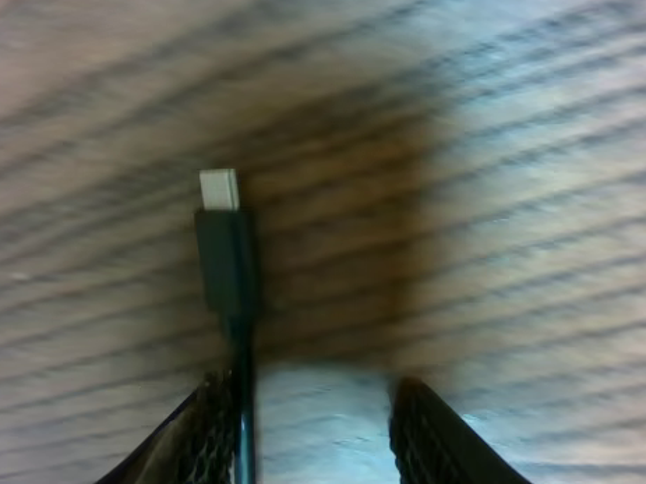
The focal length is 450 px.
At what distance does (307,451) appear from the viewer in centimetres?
10.2

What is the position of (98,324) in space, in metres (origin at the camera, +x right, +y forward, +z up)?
(-0.049, 0.099, -0.018)

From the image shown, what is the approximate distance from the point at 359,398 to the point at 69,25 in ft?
0.308

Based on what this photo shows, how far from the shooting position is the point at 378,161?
86 millimetres

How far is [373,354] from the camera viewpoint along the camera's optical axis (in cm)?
9.6

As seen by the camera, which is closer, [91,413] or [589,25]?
[589,25]

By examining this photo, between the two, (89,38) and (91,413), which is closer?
(89,38)

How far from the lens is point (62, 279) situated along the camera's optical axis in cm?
9.7

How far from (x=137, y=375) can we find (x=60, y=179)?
4.5cm

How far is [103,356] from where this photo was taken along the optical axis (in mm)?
101

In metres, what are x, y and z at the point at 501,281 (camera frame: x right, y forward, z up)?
(0.036, 0.090, -0.008)

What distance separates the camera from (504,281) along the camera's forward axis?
0.294 feet

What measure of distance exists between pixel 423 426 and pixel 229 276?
4.4 cm

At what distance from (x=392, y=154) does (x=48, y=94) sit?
6.8 cm

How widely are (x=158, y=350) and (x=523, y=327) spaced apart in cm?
7.8

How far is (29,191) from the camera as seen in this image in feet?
0.304

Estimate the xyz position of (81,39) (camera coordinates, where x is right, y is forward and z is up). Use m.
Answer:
(-0.045, 0.085, 0.038)

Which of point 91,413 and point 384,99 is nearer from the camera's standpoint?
point 384,99

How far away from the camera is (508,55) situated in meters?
0.080

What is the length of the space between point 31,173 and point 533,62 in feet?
0.325

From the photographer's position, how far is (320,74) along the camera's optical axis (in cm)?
8.3
